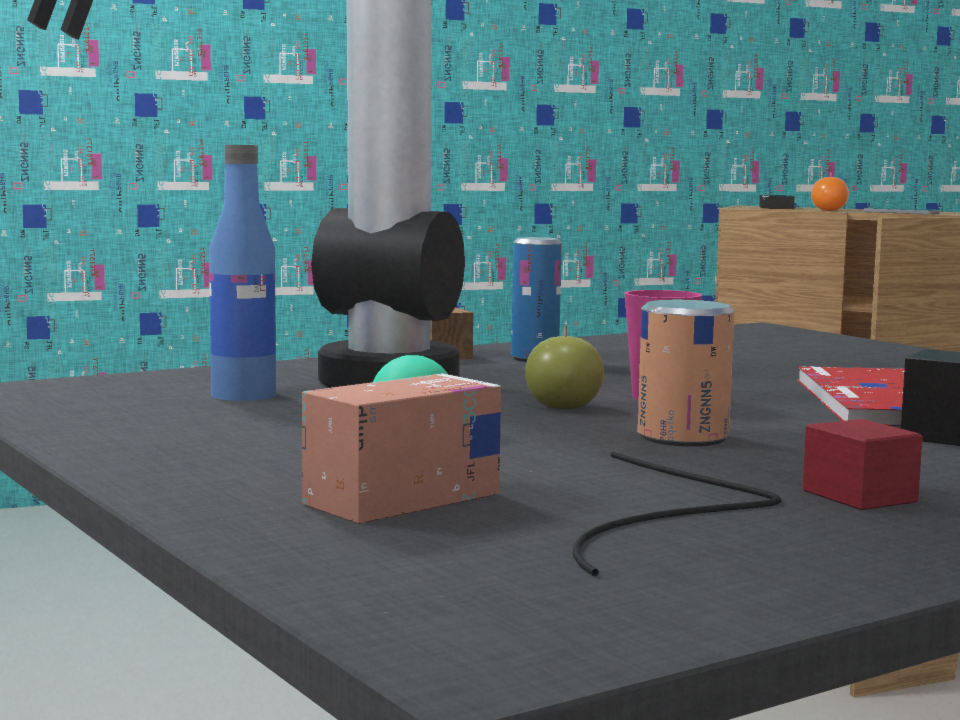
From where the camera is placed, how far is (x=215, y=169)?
14.299 ft

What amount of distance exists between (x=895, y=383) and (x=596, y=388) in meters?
0.31

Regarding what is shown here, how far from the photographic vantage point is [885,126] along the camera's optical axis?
5307mm

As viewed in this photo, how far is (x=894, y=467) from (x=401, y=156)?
1.917 feet

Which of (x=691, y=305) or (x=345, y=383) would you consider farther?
(x=345, y=383)

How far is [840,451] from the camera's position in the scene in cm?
92.9

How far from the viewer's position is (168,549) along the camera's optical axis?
31.87 inches

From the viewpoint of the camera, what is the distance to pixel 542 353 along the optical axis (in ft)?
4.04

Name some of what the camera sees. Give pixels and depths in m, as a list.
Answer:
- can (685,372): 1.093 m

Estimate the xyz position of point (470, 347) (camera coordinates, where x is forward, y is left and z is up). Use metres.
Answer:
(1.539, 0.011, 0.014)

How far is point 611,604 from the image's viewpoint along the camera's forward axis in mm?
721

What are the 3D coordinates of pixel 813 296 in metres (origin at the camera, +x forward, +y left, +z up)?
(2.995, -0.718, 0.137)

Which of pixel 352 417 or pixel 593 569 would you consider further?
pixel 352 417

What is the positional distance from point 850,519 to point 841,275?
2158 millimetres

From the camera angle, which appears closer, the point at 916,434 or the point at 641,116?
the point at 916,434

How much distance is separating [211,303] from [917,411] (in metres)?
0.63

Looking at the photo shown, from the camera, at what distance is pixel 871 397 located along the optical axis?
1254 millimetres

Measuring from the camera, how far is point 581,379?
1.22m
